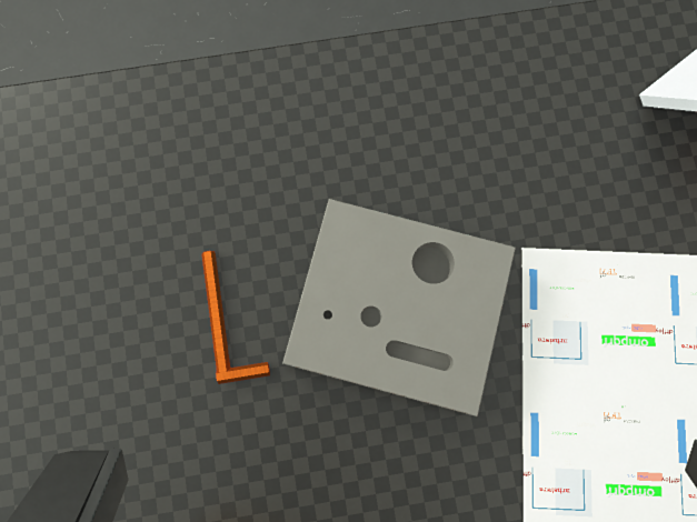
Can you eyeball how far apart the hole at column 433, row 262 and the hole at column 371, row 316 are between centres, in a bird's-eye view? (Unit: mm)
43
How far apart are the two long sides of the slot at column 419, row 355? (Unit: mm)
9
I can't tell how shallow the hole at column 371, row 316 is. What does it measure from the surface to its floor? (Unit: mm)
8
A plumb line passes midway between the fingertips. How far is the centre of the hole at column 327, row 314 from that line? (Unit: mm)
46
